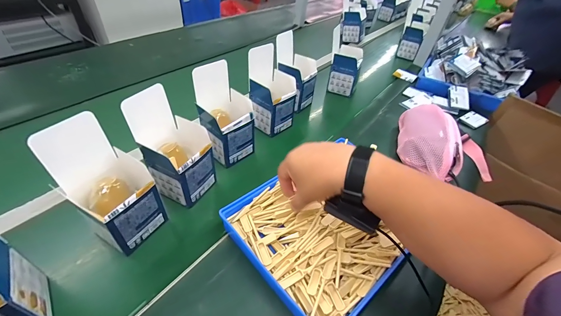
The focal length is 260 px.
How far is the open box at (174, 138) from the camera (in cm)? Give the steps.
Edge pixels: (141, 90), (197, 201)
Actual span ≈ 21.3 cm
Span in the image = √((197 − 141)² + (201 − 90)²) = 124 px
Distance from the camera = focal length × actual span / span in the image = 260 × 21.3 / 124 = 44.7 cm
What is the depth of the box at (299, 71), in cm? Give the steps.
Edge pixels: (283, 32), (311, 103)
Actual span ≈ 20.7 cm
Span in the image = √((311 − 283)² + (103 − 32)²) = 76 px
Distance from the camera = focal length × actual span / span in the image = 260 × 20.7 / 76 = 70.8 cm
